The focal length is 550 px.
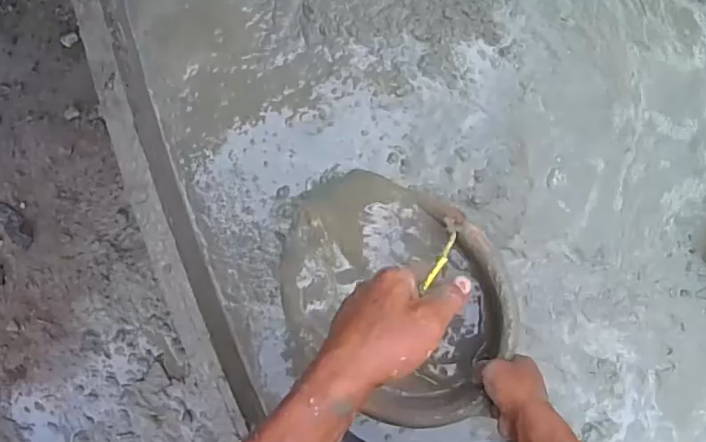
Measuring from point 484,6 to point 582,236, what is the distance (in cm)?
49.8

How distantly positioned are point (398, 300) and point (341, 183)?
0.349 m

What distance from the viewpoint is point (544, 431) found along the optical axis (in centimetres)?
43.7

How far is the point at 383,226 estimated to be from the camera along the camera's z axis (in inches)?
26.00

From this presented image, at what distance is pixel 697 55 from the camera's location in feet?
3.312

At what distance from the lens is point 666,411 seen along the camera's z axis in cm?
104.1

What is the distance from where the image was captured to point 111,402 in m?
1.196

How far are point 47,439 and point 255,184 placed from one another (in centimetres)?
89.8

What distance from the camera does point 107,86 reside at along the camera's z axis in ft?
2.801

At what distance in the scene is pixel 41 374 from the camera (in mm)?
1191

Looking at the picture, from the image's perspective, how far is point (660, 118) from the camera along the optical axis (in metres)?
1.028

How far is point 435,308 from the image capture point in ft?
1.186

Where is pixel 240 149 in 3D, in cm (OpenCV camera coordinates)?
(-20.8, -13.4, 100.2)

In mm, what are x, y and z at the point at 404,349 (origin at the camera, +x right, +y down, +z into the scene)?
(33, 81, 340)

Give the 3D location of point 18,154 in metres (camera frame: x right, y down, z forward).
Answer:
(-0.837, -0.185, 1.195)
